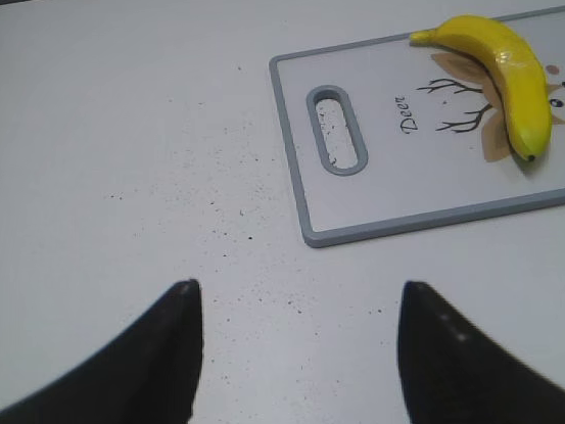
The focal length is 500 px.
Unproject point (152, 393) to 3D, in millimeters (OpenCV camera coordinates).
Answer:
(-22, 30, 87)

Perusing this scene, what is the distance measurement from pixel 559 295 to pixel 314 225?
0.169 metres

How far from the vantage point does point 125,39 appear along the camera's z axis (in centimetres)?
53.3

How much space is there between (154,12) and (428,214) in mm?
383

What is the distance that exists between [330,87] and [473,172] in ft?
0.485

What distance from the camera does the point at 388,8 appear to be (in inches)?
20.31

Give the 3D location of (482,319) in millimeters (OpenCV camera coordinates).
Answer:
(130, 69, 329)

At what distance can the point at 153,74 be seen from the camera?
49.6 cm

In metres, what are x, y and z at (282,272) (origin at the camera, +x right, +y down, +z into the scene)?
(0.000, 0.043, 0.361)

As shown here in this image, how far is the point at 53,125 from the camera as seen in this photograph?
0.469 metres

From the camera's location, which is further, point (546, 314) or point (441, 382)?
point (546, 314)

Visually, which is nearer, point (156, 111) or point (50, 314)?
point (50, 314)

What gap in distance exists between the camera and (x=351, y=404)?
1.013 feet

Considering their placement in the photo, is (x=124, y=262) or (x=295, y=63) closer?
(x=124, y=262)

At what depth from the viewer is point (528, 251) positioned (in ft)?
1.152

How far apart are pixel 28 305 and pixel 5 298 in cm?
2.0

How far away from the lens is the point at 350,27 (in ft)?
1.658

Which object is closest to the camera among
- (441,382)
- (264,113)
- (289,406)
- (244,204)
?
(441,382)

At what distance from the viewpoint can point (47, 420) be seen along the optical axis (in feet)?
0.221

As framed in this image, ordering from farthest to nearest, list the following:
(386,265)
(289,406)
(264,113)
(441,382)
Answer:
1. (264,113)
2. (386,265)
3. (289,406)
4. (441,382)

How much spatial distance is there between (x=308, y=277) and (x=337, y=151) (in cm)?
11.5

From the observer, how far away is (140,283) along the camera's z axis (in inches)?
14.49
